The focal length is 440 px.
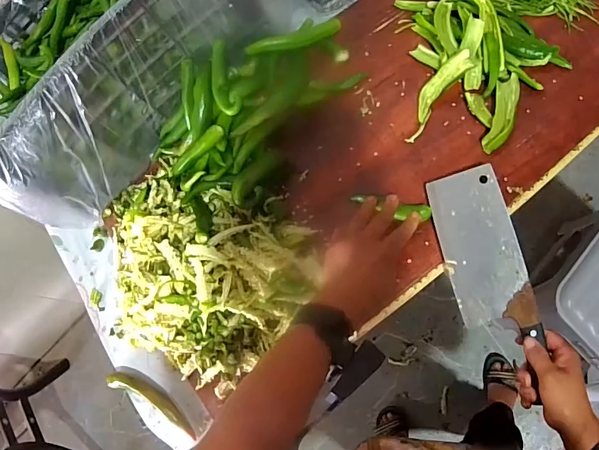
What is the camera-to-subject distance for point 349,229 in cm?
48.8

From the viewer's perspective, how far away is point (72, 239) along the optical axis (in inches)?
27.27

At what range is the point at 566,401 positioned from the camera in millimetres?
344

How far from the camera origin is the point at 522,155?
1.635ft

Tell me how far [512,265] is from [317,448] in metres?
0.92

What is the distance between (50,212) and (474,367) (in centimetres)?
108.8

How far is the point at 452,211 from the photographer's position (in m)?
0.49

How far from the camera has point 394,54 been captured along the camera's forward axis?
0.58 metres

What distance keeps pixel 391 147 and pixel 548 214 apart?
0.81 m

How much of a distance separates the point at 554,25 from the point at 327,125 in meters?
0.39

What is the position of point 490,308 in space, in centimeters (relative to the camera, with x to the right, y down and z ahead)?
(21.2, 9.1, 44.6)

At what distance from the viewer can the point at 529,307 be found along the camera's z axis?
16.69 inches

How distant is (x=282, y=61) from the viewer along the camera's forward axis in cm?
61.1

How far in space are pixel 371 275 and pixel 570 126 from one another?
340mm

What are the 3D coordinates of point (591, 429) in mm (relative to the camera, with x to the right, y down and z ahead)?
(285, 196, 321)

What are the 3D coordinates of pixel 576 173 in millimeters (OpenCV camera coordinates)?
(832, -170, 1122)

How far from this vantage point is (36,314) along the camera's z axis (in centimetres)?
143.1
